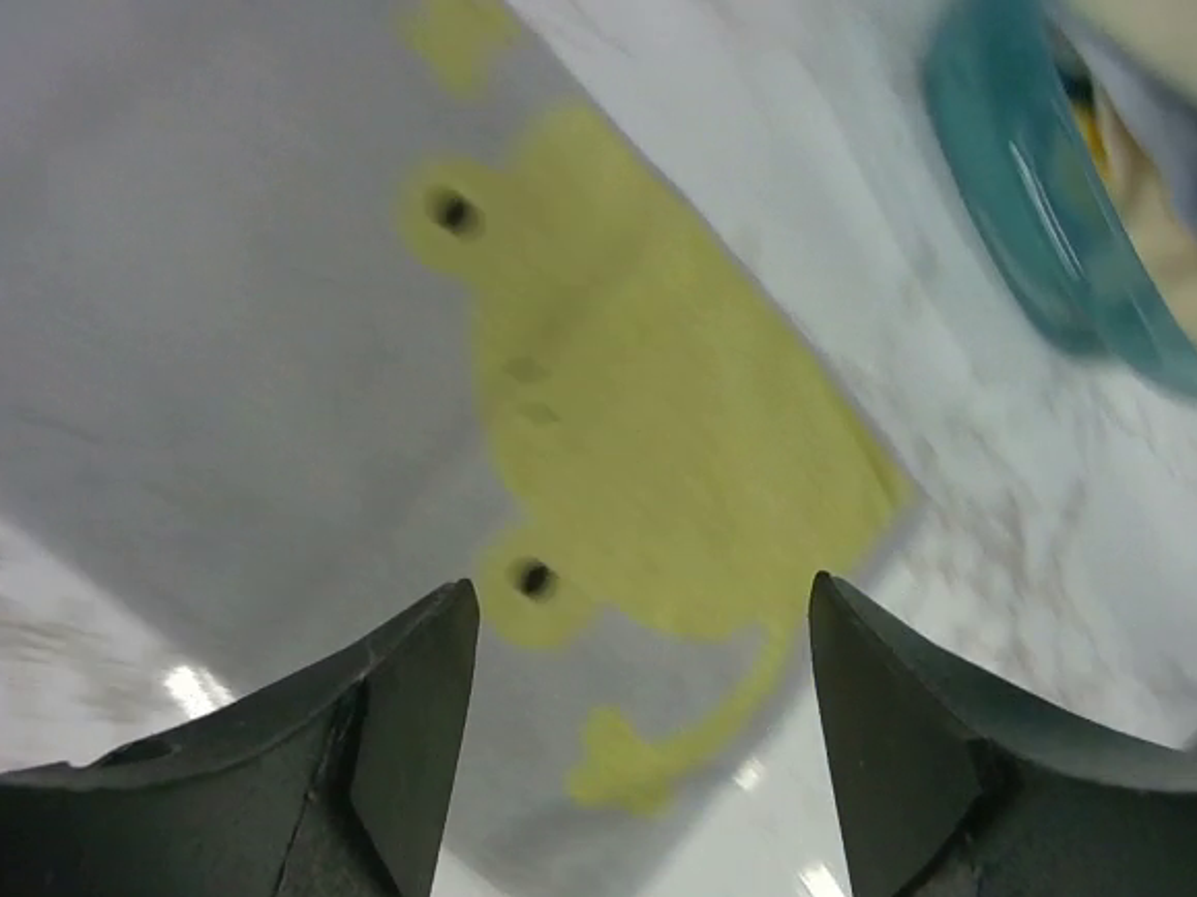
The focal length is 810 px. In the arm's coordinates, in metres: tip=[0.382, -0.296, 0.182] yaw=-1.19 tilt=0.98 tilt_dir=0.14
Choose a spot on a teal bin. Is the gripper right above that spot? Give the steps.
Teal bin: at (1030, 184)
Spot straight below the gripper: (500, 575)
Error right in the picture ~ 0.200 m
Error up in the picture ~ 0.154 m
Picture right, in the arm's axes = (cos(yaw), sin(yaw)) = (cos(-1.19), sin(-1.19)) = (0.372, -0.928)
Picture up, in the arm's axes = (-sin(yaw), cos(yaw)) = (0.928, 0.372)
Move = error right * picture right + error up * picture up = 0.200 * (0.372, -0.928) + 0.154 * (0.928, 0.372) = (0.217, -0.128) m
New position = tip + move = (0.382, -0.296) + (0.217, -0.128) = (0.599, -0.424) m
Length of the move = sqrt(0.217**2 + (-0.128)**2) = 0.252 m
Lined up (within 0.02 m)? 0.252 >= 0.02, so no
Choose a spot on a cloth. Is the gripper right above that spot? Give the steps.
Cloth: at (350, 321)
Spot straight below the gripper: (500, 575)
Error right in the picture ~ -0.055 m
Error up in the picture ~ 0.091 m
Picture right, in the arm's axes = (cos(yaw), sin(yaw)) = (cos(-1.19), sin(-1.19)) = (0.372, -0.928)
Picture up, in the arm's axes = (-sin(yaw), cos(yaw)) = (0.928, 0.372)
Move = error right * picture right + error up * picture up = -0.055 * (0.372, -0.928) + 0.091 * (0.928, 0.372) = (0.064, 0.085) m
New position = tip + move = (0.382, -0.296) + (0.064, 0.085) = (0.446, -0.211) m
Length of the move = sqrt(0.064**2 + 0.085**2) = 0.106 m
Lined up (within 0.02 m)? 0.106 >= 0.02, so no
